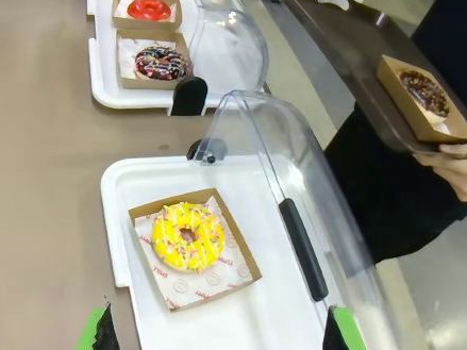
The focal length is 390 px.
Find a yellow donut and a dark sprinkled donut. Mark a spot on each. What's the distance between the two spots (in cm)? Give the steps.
Yellow donut: at (186, 232), depth ≈ 48.5 cm
Dark sprinkled donut: at (159, 62), depth ≈ 62.4 cm
Offset across the image ≈ 28.8 cm
Depth offset = 62.4 − 48.5 = 13.9 cm
Total distance = √(offset across the image² + depth offset²) = √(28.8² + 13.9²) = 32.0 cm
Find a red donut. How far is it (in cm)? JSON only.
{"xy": [144, 9], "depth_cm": 71.7}
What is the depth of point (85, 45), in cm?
66.1
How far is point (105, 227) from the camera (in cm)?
49.3
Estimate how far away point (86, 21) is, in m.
0.70
